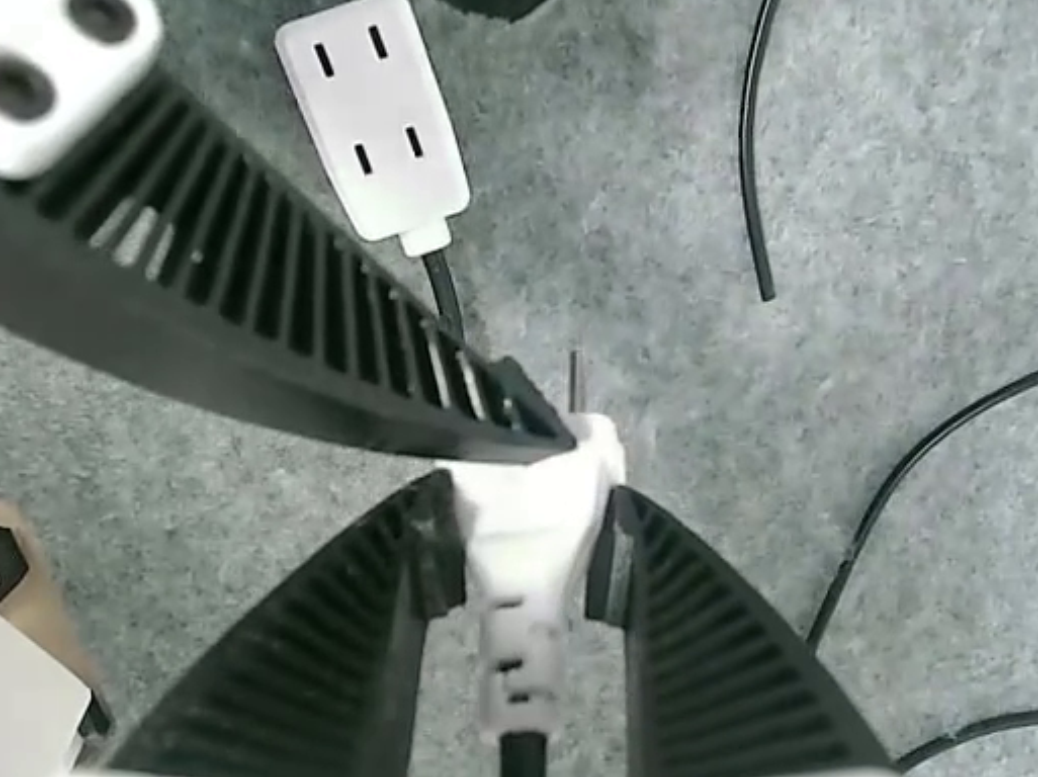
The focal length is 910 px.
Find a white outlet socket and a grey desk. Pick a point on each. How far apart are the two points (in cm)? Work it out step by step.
White outlet socket: pixel (373, 122), depth ~ 20.0 cm
Grey desk: pixel (968, 284), depth ~ 26.2 cm
Gap in the image plane ~ 15.9 cm
Depth gap = 26.2 - 20.0 = 6.2 cm
Straight-line distance = sqrt(gap in the image plane**2 + depth gap**2) = sqrt(15.9**2 + 6.2**2) = 17.1 cm
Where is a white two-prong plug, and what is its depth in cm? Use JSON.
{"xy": [533, 557], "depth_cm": 11.7}
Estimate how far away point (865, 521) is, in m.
0.280
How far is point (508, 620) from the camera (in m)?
0.116
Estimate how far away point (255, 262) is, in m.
0.085
